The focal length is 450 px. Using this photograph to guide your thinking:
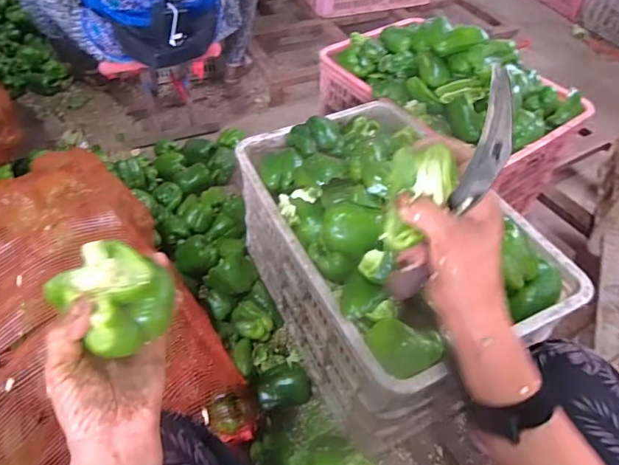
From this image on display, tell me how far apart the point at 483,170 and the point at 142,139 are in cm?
124.9

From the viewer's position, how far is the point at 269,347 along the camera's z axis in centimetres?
95.0

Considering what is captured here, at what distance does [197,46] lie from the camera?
1.116 metres

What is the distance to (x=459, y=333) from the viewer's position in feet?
1.232

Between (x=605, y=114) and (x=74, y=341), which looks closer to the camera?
(x=74, y=341)

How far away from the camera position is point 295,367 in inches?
35.03

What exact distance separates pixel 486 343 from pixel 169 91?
1442 mm

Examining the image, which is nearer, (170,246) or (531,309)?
(531,309)

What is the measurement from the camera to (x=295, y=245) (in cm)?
65.0

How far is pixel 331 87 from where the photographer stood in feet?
3.408

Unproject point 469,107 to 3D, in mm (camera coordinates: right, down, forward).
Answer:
(293, -235, 838)

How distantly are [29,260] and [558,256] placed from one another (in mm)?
799

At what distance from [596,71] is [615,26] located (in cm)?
15.6

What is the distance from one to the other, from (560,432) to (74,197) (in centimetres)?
75.0

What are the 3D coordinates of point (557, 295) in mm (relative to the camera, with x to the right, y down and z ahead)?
(338, 83, 653)

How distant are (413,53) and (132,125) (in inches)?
37.04

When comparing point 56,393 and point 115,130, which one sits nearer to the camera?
point 56,393

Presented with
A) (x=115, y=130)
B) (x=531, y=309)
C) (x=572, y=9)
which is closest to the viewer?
(x=531, y=309)

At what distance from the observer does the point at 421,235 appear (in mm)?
361

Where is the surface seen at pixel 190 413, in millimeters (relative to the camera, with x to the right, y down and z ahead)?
(-206, 305, 773)

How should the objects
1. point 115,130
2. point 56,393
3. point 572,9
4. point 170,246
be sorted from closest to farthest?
point 56,393
point 170,246
point 115,130
point 572,9

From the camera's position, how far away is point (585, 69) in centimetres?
153.1

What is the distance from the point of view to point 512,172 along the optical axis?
85.3 cm
